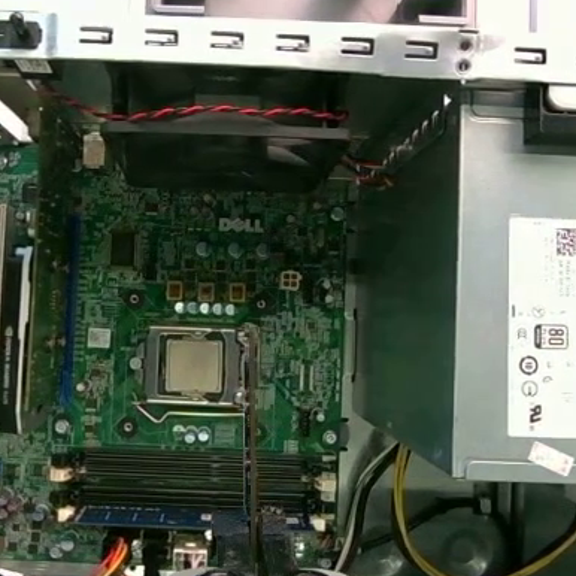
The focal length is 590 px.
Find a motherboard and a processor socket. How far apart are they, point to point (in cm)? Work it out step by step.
Motherboard: pixel (111, 314), depth ~ 35.0 cm
Processor socket: pixel (193, 363), depth ~ 34.3 cm
Gap across the image ~ 5.6 cm
Depth gap = 35.0 - 34.3 = 0.7 cm
Straight-line distance = sqrt(gap across the image**2 + depth gap**2) = sqrt(5.6**2 + 0.7**2) = 5.6 cm
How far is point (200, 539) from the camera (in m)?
0.330
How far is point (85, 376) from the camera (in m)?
0.348
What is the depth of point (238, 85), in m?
0.210
